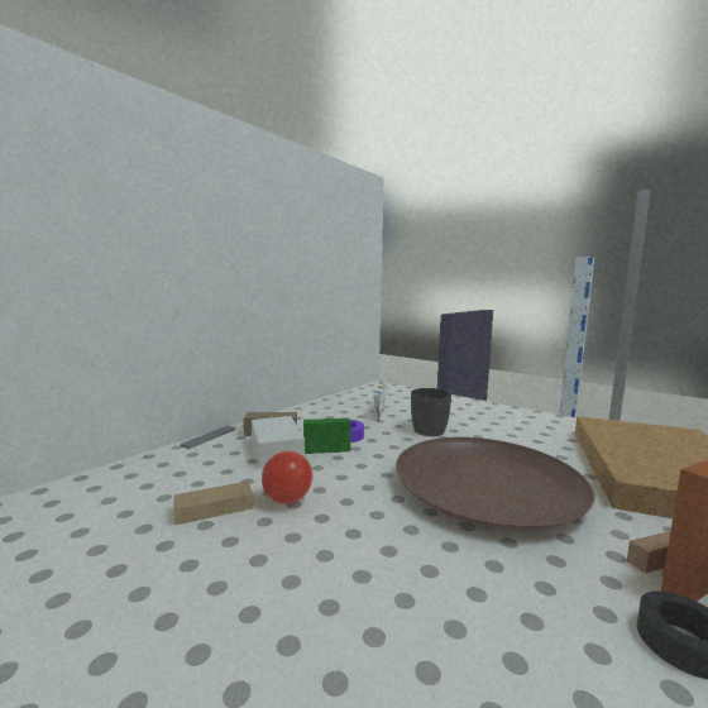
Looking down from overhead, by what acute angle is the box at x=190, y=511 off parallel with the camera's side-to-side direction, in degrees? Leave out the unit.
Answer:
24
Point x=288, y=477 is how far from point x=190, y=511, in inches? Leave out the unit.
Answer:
4
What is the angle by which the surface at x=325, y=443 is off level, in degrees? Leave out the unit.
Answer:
90
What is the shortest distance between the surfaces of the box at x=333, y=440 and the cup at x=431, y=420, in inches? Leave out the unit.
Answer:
5
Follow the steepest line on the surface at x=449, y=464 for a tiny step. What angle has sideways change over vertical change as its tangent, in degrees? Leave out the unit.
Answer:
90
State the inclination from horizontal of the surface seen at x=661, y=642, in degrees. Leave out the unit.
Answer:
90
